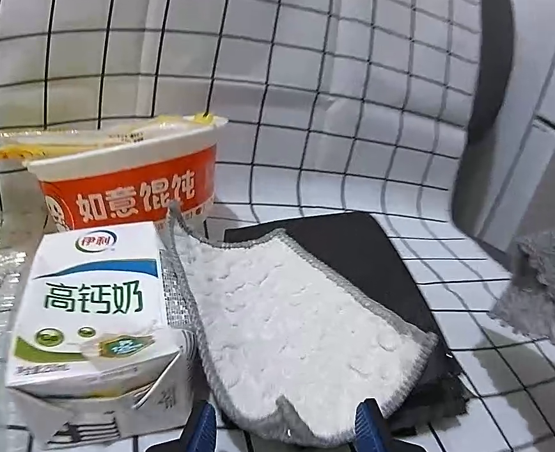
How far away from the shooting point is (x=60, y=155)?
0.208 meters

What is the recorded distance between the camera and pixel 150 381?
0.121 metres

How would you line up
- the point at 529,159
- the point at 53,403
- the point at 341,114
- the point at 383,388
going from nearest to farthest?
the point at 53,403
the point at 383,388
the point at 341,114
the point at 529,159

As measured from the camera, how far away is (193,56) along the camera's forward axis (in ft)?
1.000

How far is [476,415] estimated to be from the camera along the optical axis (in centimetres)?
17.9

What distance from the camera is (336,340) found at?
6.60 inches

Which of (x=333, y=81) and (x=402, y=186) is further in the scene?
(x=402, y=186)

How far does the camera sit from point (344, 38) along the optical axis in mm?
337

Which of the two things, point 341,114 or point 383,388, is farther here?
point 341,114

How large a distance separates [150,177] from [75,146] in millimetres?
55

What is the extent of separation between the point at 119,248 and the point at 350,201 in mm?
265

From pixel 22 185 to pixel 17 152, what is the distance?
0.103 meters

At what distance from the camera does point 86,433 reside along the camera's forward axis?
11.9cm

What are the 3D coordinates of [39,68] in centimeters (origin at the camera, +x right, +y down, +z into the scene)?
(-18.4, -13.6, 25.4)

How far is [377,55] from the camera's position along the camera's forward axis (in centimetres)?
35.0

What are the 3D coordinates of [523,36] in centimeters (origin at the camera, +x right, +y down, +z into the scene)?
(35.4, -30.7, 45.8)

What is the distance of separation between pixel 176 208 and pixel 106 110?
0.158 m

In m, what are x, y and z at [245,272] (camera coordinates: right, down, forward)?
(-0.017, 0.024, 0.204)

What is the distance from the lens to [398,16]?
34.4cm

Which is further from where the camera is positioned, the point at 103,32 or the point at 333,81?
the point at 333,81

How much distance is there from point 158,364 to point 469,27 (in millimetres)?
447

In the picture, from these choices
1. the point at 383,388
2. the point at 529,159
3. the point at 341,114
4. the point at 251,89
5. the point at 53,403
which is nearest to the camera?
the point at 53,403

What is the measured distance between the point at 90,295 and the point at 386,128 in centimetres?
31.7
